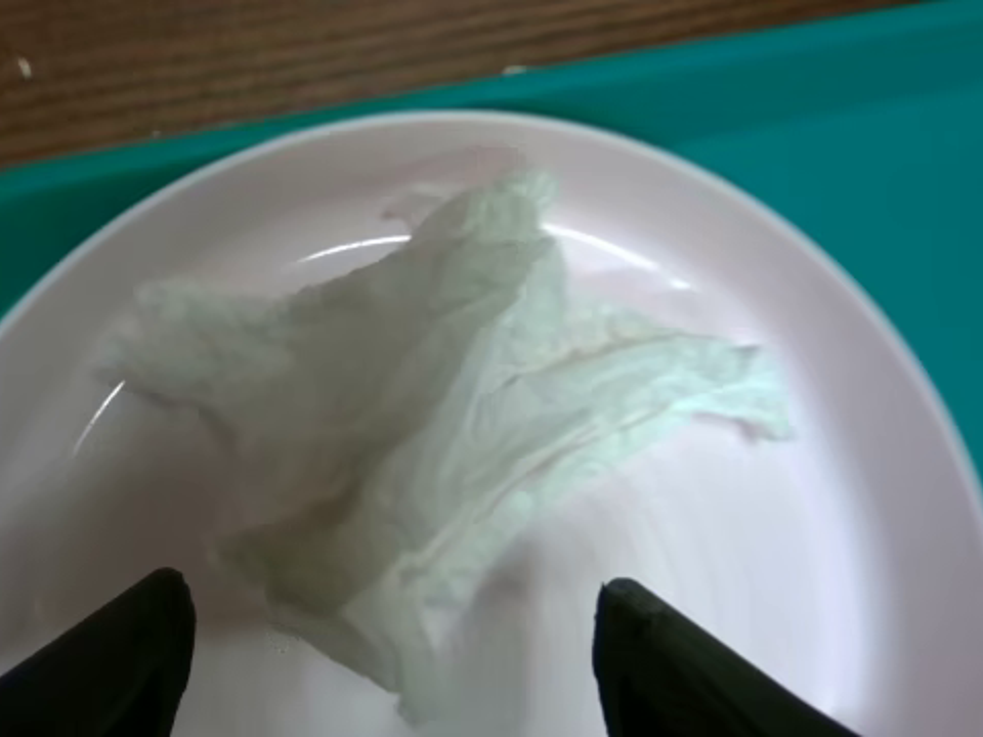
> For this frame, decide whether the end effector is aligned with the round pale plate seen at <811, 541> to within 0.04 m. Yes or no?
no
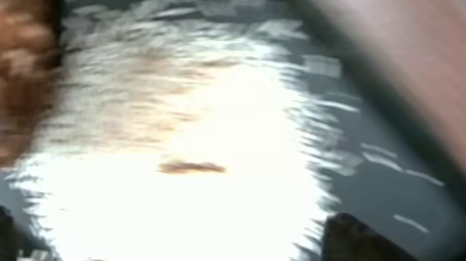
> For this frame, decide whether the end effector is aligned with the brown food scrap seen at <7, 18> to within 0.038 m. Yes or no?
no
